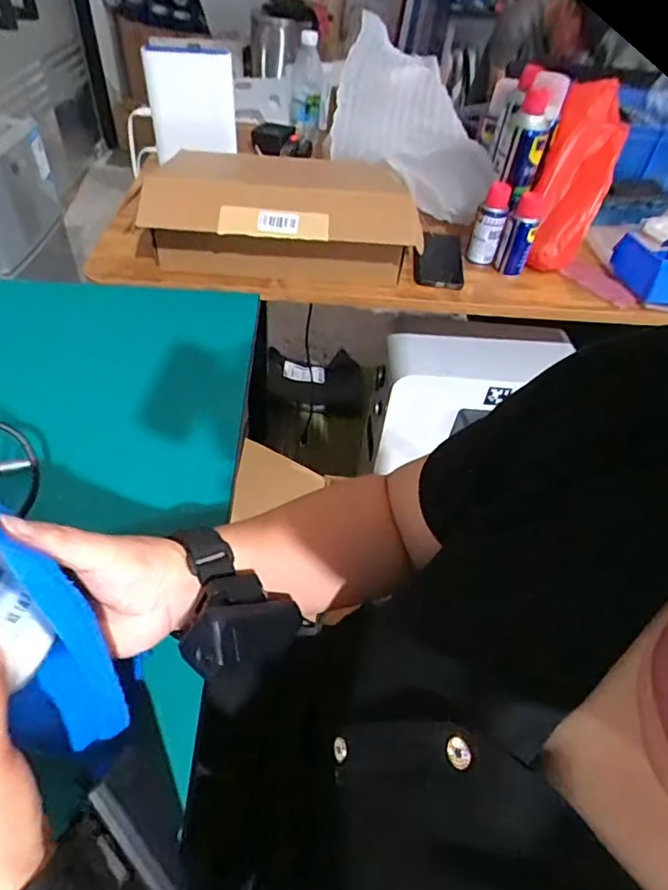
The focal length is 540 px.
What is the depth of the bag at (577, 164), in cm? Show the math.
Endpoints: (610, 79), (542, 272)
True size ≈ 32.4 cm
Size in pixels = √((610 − 542)² + (272 − 79)²) = 205 px
Depth = focal length × true size ÷ size in pixels = 540 × 32.4 ÷ 205 = 85.3 cm
